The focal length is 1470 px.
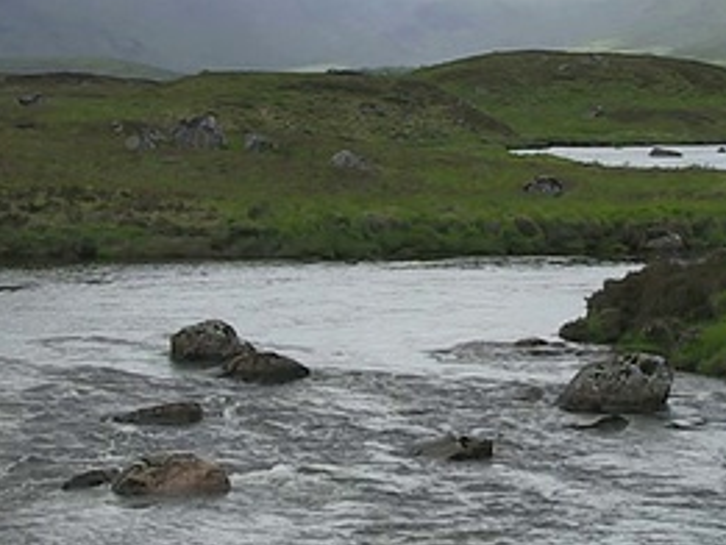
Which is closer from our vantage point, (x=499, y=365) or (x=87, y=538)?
(x=87, y=538)

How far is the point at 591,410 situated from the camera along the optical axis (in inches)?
1687

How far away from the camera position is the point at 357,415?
42.4m

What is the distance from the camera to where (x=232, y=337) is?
51.7 meters

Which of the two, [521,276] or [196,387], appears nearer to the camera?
[196,387]

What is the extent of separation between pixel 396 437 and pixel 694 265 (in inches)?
890

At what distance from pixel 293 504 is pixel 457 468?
16.3 feet

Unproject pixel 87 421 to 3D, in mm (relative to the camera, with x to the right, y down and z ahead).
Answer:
(-7700, 4155, 41575)

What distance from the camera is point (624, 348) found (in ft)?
174

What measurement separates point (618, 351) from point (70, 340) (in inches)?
796

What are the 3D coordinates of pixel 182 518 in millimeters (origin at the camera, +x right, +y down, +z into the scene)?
(-3905, 5321, 32174)

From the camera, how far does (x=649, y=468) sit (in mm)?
36073

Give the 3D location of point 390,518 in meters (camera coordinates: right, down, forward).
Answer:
(0.61, 5.33, 32.04)

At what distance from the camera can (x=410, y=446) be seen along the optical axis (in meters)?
38.6

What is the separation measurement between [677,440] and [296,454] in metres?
10.1

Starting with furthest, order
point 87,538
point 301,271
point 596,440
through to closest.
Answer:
point 301,271 > point 596,440 > point 87,538

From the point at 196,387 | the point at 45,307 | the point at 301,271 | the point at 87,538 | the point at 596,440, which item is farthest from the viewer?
the point at 301,271

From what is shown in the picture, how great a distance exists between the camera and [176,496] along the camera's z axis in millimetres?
33833

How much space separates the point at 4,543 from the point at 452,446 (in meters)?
12.1

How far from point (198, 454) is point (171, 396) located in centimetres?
733

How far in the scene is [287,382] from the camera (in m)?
47.7

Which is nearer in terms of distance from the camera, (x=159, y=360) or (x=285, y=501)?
(x=285, y=501)

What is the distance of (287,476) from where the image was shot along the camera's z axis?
35.6 meters
